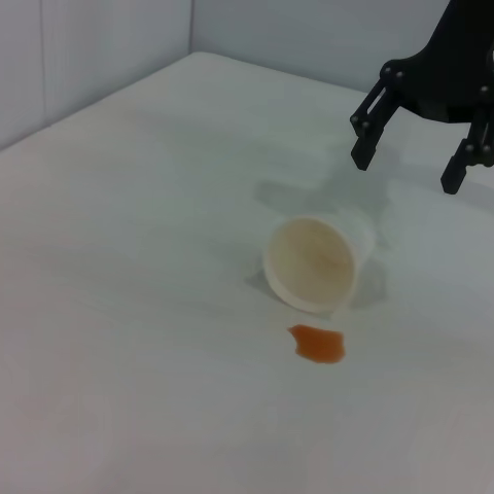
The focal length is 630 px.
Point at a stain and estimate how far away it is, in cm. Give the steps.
Position in the image: (320, 345)
Opposite edges: (295, 340), (344, 351)
Apparent size = sqrt((344 - 295)**2 + (351 - 340)**2) = 50 px
Real size ~ 3.3 cm
Distance = focal length * real size / apparent size = 630 * 3.3 / 50 = 41.6 cm
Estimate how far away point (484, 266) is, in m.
0.553
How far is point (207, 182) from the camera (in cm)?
60.2
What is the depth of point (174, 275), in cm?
46.8
